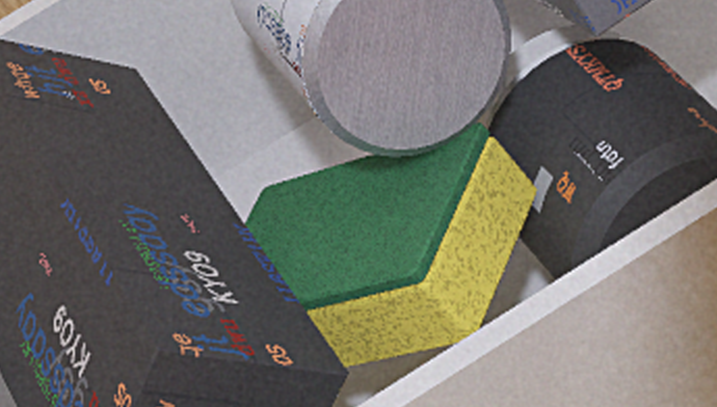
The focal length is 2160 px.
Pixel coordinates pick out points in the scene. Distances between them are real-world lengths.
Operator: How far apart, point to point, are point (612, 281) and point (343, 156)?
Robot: Approximately 282 mm.
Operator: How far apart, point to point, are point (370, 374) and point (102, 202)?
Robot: Approximately 150 mm.
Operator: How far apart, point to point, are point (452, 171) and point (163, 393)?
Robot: Approximately 136 mm.
